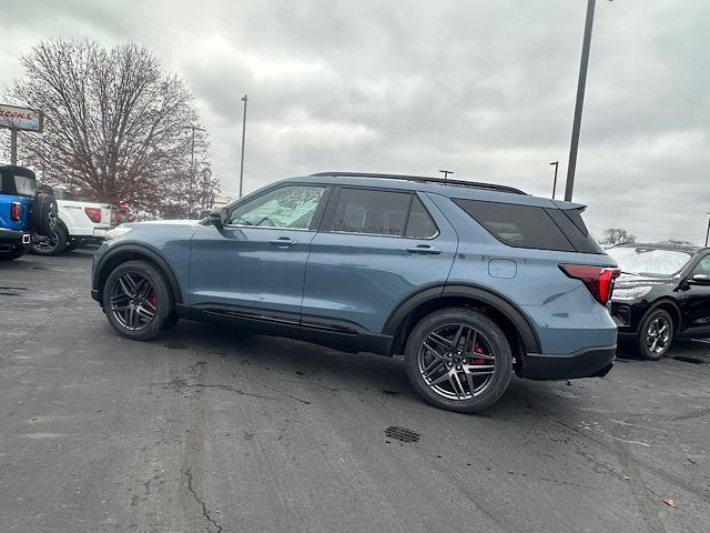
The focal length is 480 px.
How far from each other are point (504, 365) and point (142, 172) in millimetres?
22528

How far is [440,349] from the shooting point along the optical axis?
157 inches

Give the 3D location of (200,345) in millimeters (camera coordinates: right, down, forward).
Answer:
(-1656, 849, 5160)

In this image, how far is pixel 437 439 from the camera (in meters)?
3.39

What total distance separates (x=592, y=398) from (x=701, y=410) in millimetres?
1012

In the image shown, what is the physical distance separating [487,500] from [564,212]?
2.39 m

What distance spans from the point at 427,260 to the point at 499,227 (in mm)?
645

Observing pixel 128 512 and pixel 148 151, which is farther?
pixel 148 151

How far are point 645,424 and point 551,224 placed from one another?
189cm

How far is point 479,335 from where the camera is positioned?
387 centimetres

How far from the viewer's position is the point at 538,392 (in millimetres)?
4699

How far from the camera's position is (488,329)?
3.80m

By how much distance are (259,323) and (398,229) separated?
5.10ft

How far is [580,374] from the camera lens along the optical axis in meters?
3.79

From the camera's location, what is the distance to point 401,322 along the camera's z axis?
402 cm

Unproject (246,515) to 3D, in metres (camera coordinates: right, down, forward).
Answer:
(-0.53, 1.21, 2.35)

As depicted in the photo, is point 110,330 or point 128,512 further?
point 110,330

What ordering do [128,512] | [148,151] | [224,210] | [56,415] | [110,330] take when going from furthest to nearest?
1. [148,151]
2. [110,330]
3. [224,210]
4. [56,415]
5. [128,512]

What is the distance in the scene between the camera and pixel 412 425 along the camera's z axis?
140 inches

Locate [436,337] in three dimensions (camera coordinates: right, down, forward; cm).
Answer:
(67, 58, 397)

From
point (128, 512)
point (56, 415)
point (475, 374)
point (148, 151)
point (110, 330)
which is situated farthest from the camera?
point (148, 151)

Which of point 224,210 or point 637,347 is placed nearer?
point 224,210

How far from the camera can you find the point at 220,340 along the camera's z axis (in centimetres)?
544
